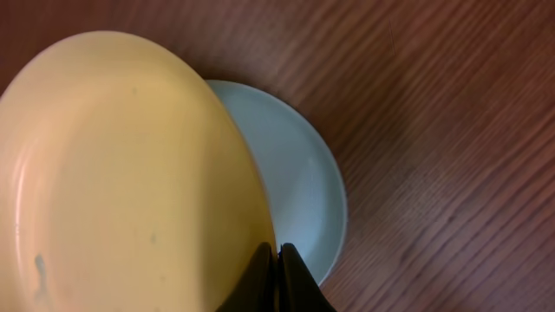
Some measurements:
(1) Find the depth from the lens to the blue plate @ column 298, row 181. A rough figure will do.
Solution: approximately 8 inches
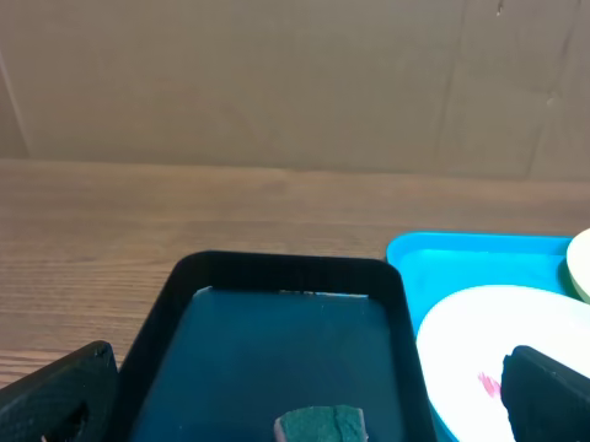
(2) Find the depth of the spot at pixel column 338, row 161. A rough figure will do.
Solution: approximately 24 inches
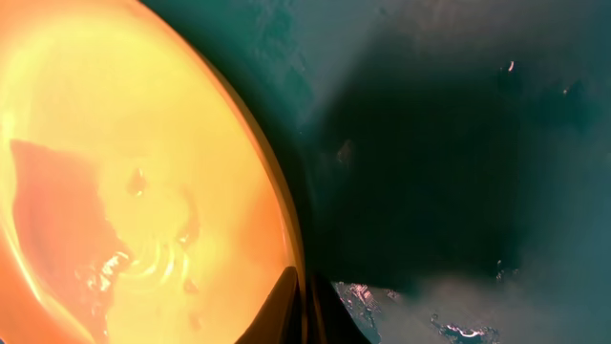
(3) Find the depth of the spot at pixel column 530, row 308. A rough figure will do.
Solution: approximately 3 inches
